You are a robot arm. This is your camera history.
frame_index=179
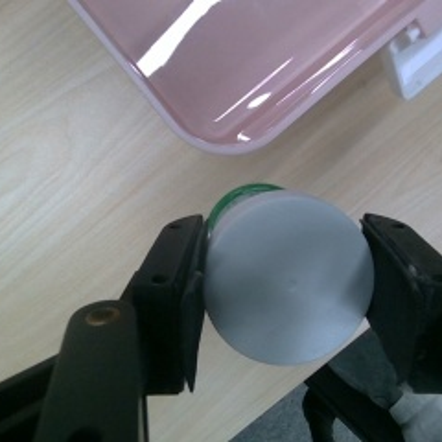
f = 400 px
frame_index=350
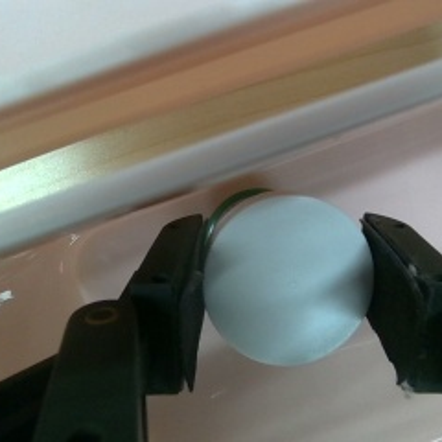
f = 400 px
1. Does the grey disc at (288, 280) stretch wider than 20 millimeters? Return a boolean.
true
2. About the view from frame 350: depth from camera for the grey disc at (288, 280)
about 91 millimeters
